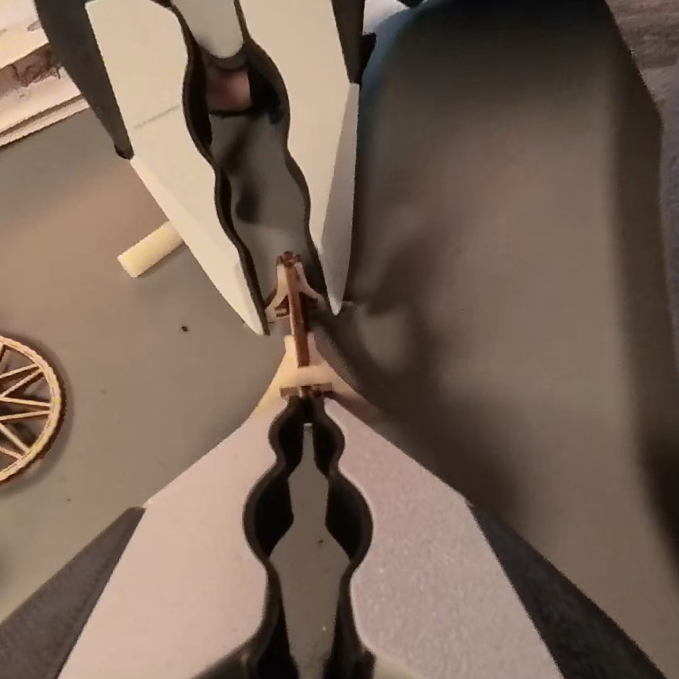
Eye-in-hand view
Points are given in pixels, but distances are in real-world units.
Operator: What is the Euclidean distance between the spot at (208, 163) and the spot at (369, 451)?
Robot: about 10.9cm
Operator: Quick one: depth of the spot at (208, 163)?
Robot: about 17.5cm
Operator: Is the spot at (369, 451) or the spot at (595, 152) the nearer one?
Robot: the spot at (369, 451)
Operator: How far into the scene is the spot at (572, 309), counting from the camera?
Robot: about 19.7cm
